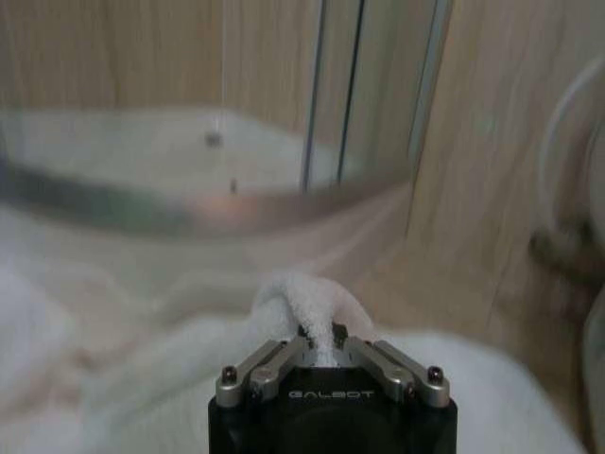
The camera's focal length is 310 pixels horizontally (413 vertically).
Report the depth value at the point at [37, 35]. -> 0.818m
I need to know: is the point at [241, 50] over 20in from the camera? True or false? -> True
